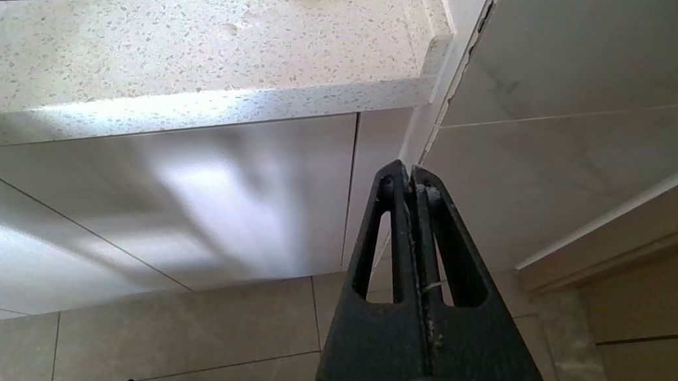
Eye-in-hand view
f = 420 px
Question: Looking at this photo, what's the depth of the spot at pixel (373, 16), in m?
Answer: 0.315 metres.

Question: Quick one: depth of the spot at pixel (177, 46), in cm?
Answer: 30.6 centimetres.

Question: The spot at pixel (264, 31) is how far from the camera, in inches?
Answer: 12.2 inches.

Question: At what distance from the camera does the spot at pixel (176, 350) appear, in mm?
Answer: 1164 millimetres.

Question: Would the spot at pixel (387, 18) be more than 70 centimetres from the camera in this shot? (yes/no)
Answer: No.

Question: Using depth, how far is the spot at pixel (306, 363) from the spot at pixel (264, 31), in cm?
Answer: 101.3 centimetres.

